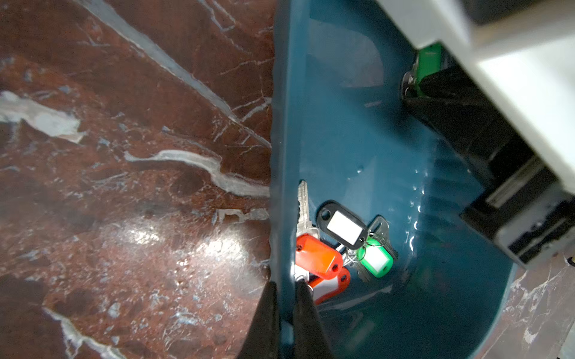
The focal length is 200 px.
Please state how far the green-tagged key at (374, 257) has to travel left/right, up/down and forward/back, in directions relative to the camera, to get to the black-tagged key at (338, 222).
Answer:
3.4 centimeters left / 3.0 centimeters up / 1.8 centimeters back.
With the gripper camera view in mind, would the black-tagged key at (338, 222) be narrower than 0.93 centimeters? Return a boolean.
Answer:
False
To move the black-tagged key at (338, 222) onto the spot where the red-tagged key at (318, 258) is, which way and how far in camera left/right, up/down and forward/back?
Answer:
1.6 centimeters left / 2.2 centimeters down / 0.7 centimeters back.
